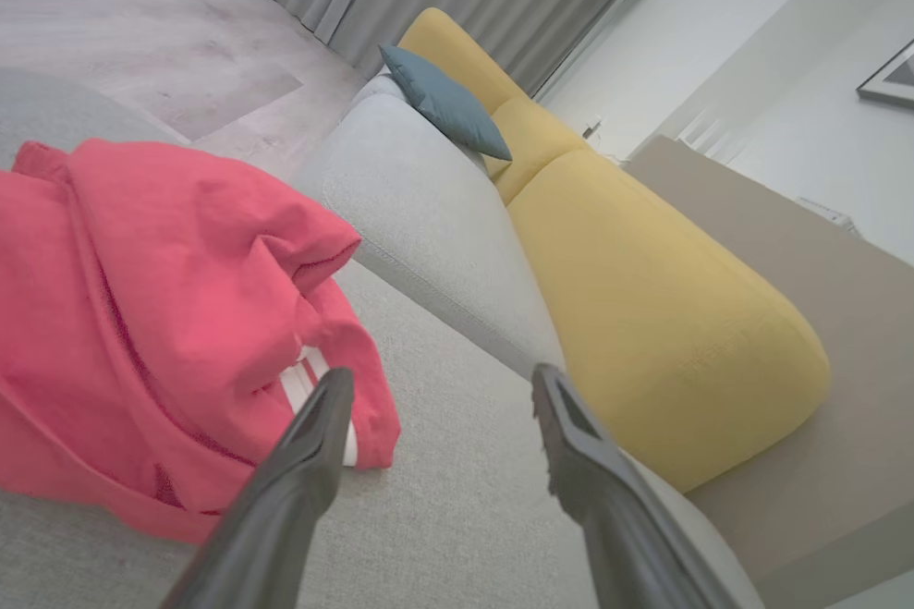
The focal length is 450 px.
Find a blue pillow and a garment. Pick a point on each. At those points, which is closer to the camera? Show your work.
Blue pillow: at (444, 104), depth ≈ 155.4 cm
Garment: at (79, 303), depth ≈ 15.4 cm
Compare the depths: 15.4 < 155.4
Closer to the camera: garment
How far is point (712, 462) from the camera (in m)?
0.81
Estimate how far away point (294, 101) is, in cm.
184.0
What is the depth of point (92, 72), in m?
1.01
